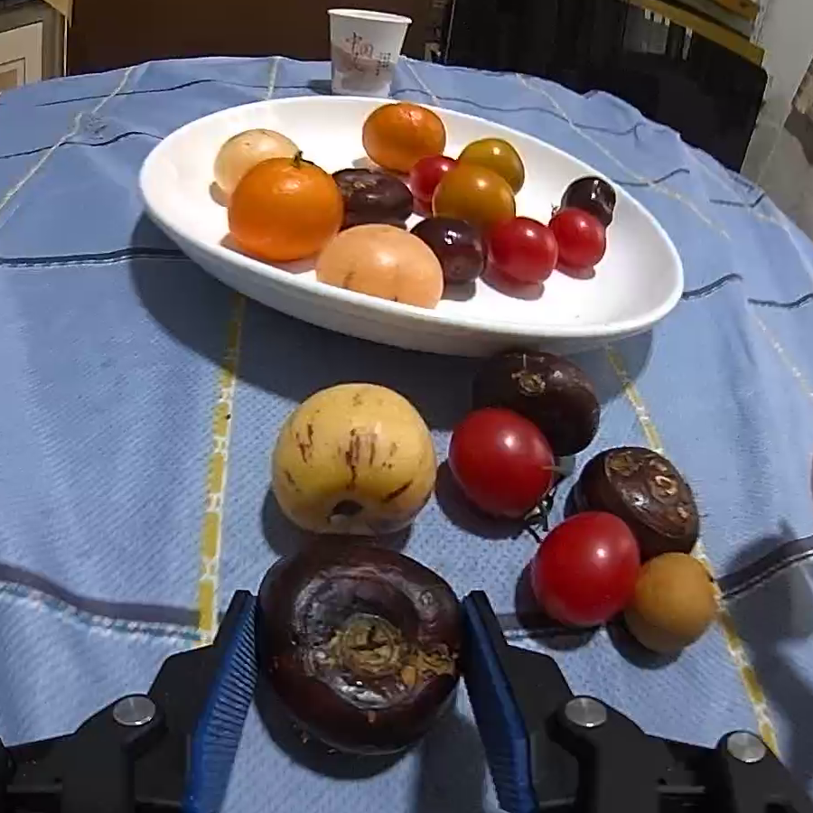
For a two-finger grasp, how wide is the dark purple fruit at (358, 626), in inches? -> around 1.6 in
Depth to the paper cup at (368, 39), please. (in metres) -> around 0.364 m
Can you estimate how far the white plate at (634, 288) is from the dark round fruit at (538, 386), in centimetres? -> around 12.1 cm
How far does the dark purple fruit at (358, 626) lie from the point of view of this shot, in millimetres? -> around 104 mm
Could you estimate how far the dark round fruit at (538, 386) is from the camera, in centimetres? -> around 15.0 cm
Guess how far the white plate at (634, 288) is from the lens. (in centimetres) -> around 22.3 cm
